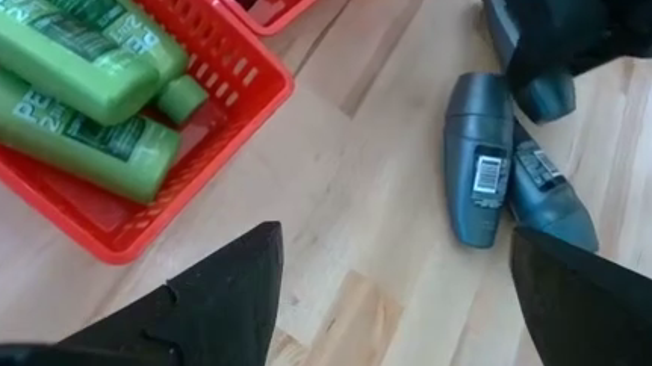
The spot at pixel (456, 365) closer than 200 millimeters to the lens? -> no
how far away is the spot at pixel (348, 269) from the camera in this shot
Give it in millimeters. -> about 289 millimeters
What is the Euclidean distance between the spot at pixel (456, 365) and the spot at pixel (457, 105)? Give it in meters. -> about 0.166 meters
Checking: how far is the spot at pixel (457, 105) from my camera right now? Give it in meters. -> about 0.320 meters
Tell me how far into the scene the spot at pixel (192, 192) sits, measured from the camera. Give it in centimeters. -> about 20.4 centimeters
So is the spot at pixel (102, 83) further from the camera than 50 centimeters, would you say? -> no
